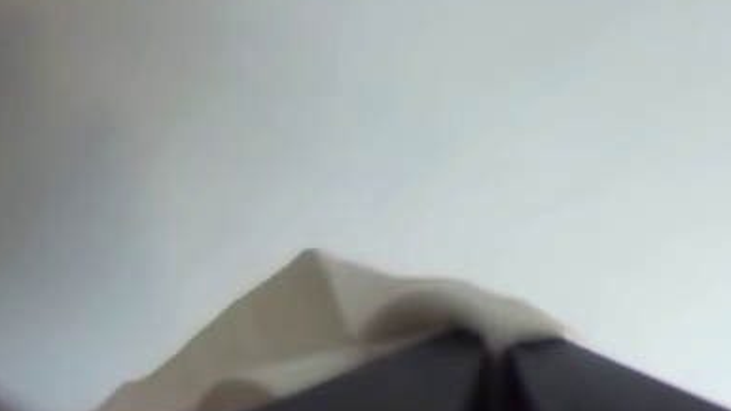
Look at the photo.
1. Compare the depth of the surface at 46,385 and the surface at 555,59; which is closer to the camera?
surface at 555,59
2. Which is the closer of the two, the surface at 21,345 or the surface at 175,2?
surface at 175,2
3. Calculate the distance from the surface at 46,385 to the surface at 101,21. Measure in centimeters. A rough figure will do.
38
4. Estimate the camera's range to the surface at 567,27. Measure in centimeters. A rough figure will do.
52
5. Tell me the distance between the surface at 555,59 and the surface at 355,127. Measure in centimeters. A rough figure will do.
18
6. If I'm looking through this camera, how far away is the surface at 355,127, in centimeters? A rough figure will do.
54
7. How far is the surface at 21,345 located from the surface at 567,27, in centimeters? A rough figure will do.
61
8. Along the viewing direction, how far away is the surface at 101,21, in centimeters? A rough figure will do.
47
